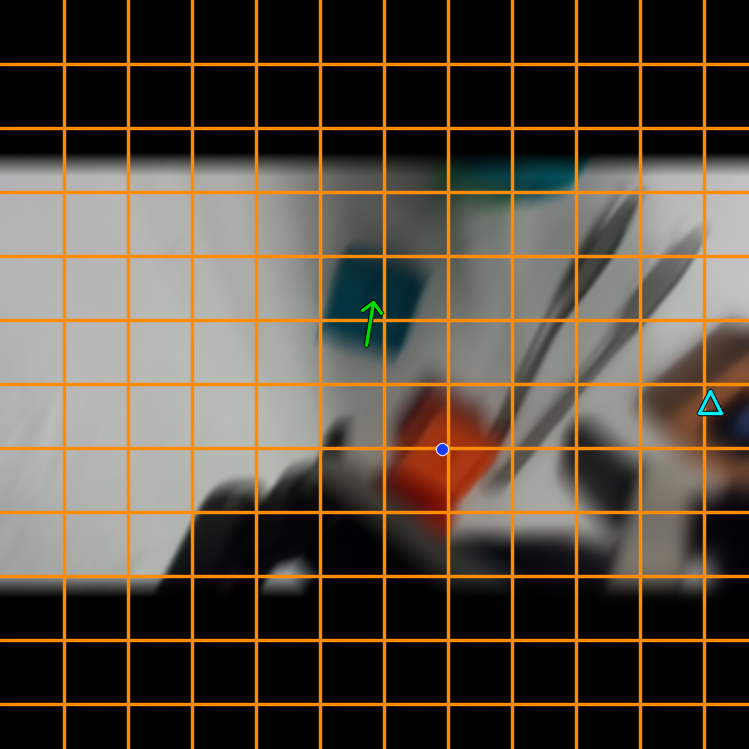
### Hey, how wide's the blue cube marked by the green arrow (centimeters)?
5.3 cm.

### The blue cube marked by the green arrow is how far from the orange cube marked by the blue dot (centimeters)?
11.5 cm.

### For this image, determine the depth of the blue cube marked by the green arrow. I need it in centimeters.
25.8 cm.

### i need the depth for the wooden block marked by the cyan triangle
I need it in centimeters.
28.2 cm.

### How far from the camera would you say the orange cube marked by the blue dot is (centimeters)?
28.8 cm.

